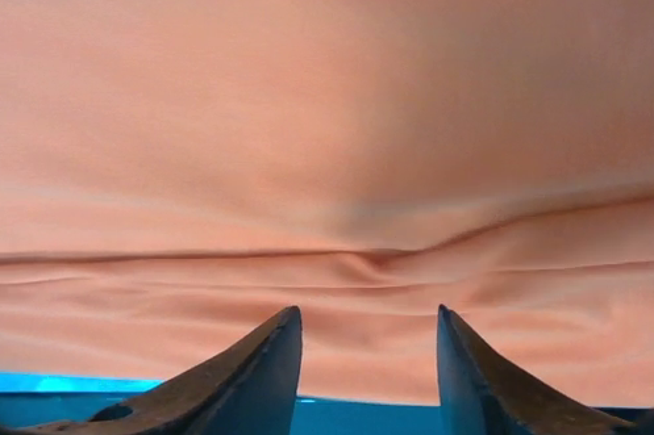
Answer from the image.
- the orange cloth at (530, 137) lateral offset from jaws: right: 0.041 meters
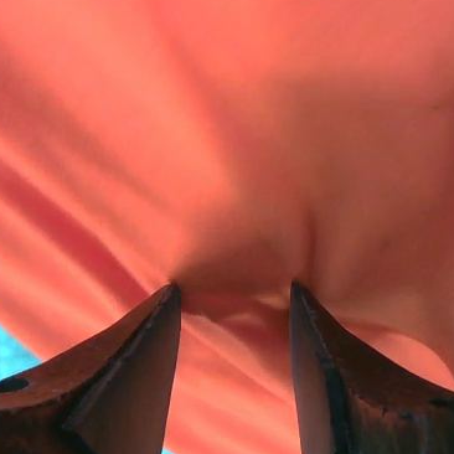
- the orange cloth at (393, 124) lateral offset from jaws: right: 0.037 meters
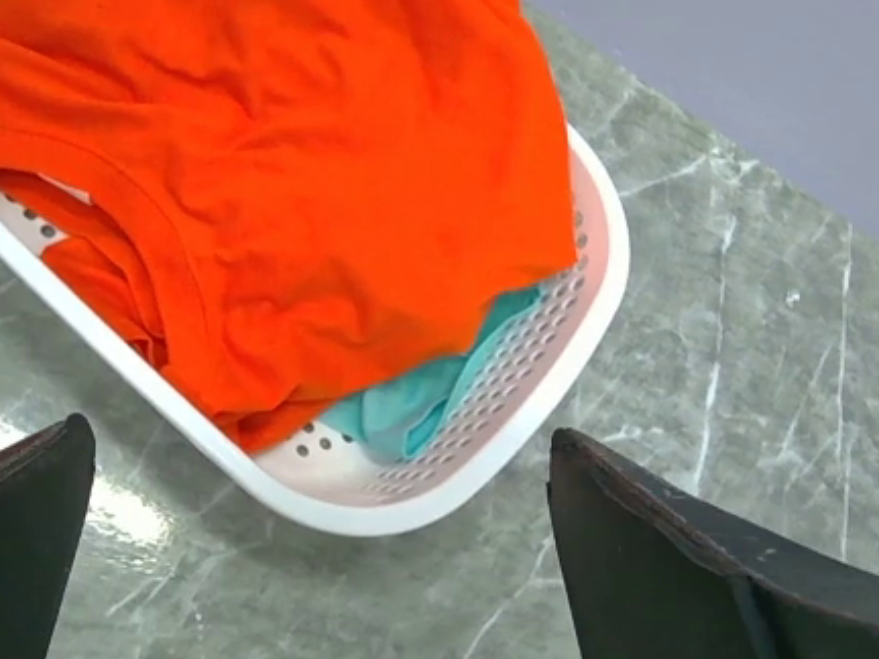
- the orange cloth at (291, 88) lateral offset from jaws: left: 0.024 meters
